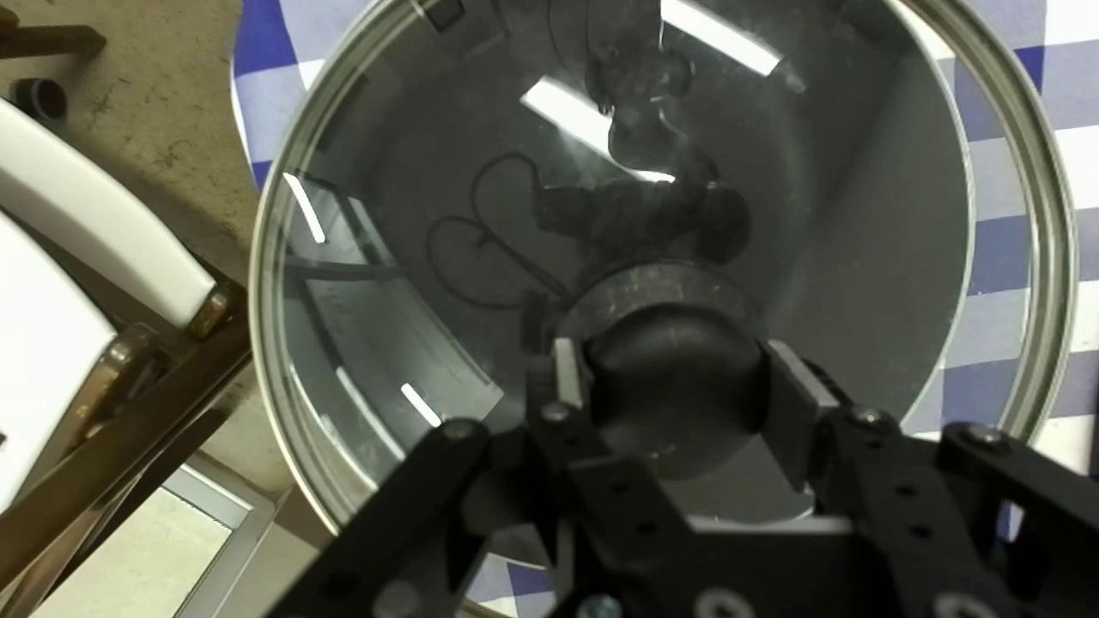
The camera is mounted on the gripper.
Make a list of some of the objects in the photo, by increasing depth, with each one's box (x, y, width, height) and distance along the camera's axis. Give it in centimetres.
blue checkered tablecloth: [231, 0, 868, 618], 29.7 cm
wooden chair: [0, 101, 250, 517], 49.5 cm

